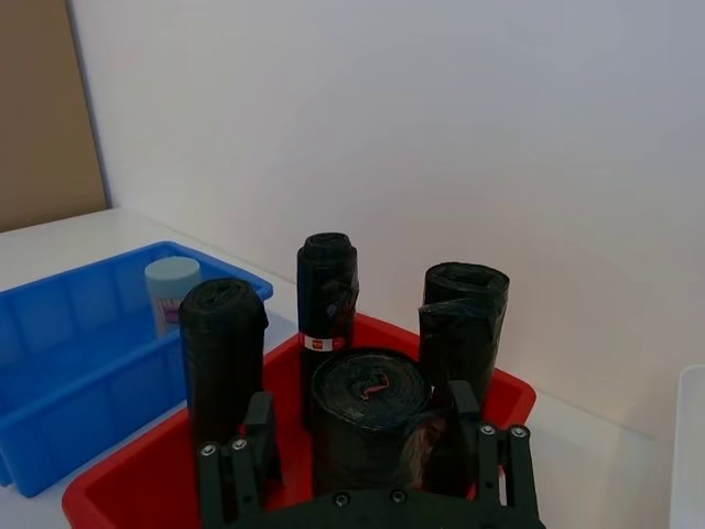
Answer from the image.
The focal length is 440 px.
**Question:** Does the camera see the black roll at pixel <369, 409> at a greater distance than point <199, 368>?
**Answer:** Nope.

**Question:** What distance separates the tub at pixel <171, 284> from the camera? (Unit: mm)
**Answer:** Approx. 395 mm.

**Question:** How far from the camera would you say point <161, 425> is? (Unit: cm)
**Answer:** Approx. 25.6 cm.

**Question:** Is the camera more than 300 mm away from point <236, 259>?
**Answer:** Yep.

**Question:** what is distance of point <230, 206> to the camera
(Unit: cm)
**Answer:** Approx. 60.2 cm.

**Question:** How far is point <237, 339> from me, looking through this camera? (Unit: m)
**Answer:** Approx. 0.203 m.

